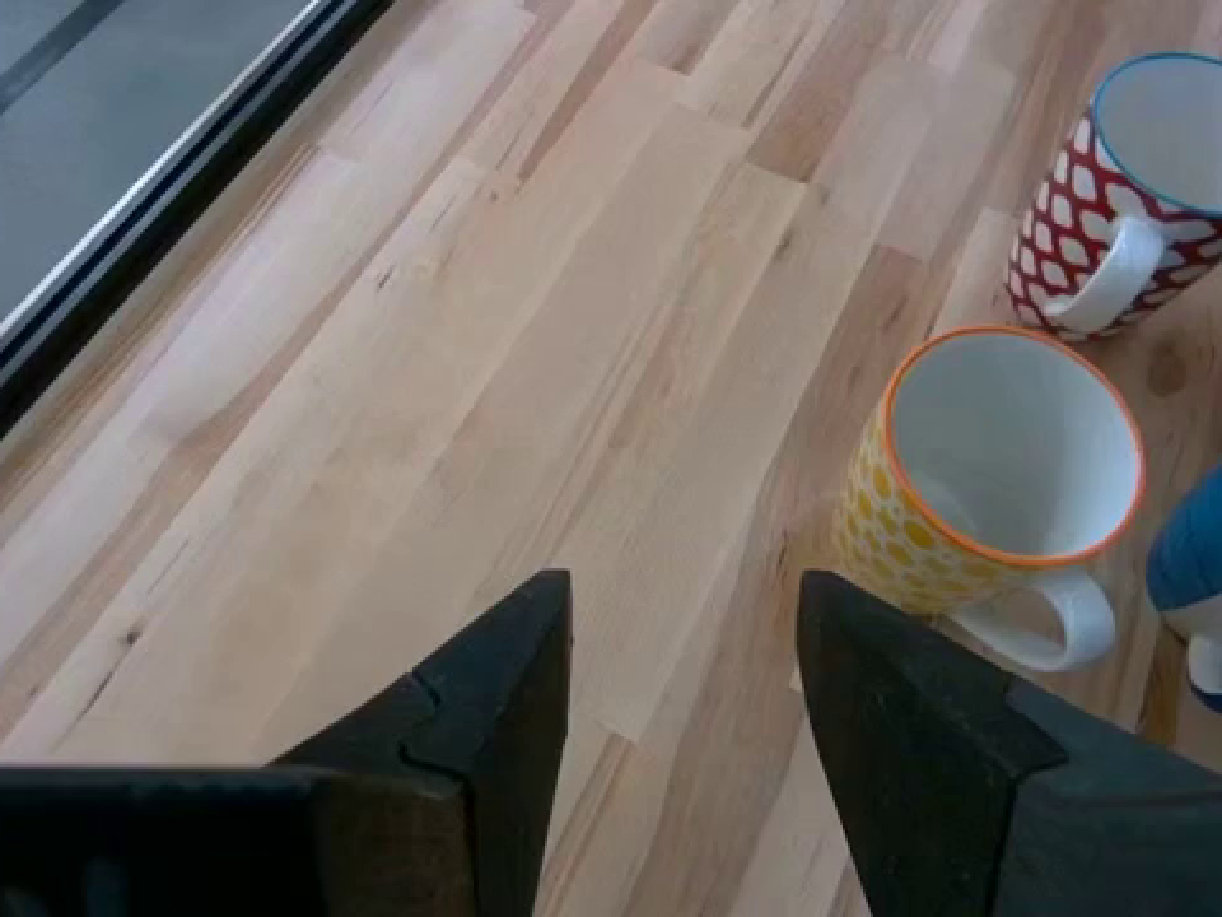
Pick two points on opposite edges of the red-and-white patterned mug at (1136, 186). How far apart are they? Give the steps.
Actual size ≈ 7.8 cm
Opposite edges: (1082, 118), (1204, 271)
Size in the image = √((1204 - 1082)² + (271 - 118)²) = 196 px
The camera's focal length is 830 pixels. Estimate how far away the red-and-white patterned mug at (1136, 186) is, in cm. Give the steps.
Depth = focal length × actual size / size in the image = 830 × 7.8 / 196 = 33.0 cm
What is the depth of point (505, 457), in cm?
37.3
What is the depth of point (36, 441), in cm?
37.2
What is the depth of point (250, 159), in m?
0.440
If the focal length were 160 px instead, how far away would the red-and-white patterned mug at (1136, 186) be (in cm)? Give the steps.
Depth = focal length × actual size / size in the image = 160 × 7.8 / 196 = 6.4 cm
